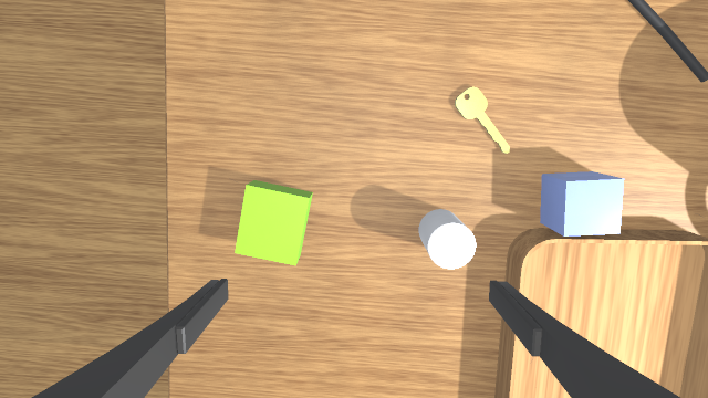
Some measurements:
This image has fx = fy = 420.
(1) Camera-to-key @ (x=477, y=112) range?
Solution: It's 27.9 cm away.
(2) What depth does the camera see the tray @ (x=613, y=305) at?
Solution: Around 30.5 cm.
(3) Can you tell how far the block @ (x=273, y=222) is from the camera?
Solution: The depth is 27.6 cm.
